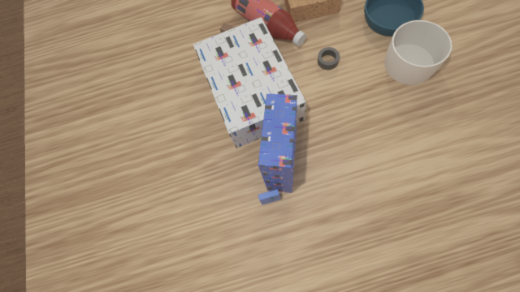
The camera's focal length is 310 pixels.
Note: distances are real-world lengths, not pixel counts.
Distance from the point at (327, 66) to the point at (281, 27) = 13.2 cm
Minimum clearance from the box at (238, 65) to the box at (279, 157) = 0.6 cm
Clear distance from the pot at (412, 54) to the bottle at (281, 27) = 17.6 cm
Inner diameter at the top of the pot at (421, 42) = 10.6 cm
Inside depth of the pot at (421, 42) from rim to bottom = 6.7 cm
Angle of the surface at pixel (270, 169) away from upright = 1 deg
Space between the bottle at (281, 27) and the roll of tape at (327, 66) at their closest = 4.4 cm
